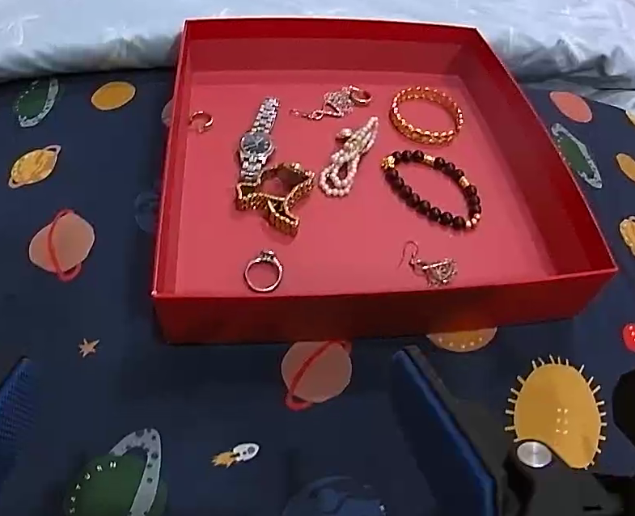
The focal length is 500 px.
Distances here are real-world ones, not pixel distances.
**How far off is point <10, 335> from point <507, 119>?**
357 mm

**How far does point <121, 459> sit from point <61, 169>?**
202 mm

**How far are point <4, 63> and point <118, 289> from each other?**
231 mm

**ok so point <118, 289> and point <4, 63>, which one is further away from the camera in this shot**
Point <4, 63>

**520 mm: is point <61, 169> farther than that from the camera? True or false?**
False

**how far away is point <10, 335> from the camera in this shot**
228 mm

